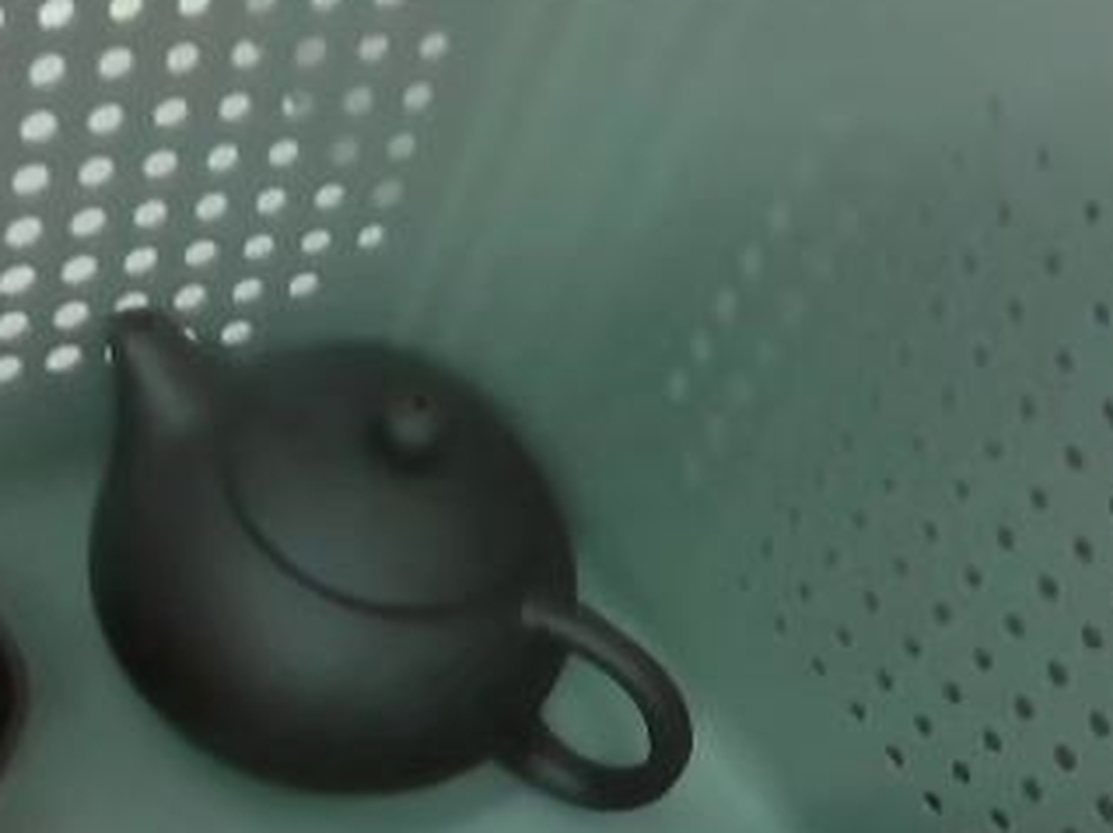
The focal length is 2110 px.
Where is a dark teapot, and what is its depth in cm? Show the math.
Pixel: (330, 537)
Edge pixels: (376, 788), (420, 363)
Size in pixels = √((420 - 376)² + (788 - 363)²) = 427 px
True size ≈ 6.9 cm
Depth = focal length × true size / size in pixels = 2110 × 6.9 / 427 = 34.1 cm
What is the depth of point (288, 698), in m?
0.321
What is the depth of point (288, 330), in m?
0.360
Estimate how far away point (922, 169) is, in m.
0.306
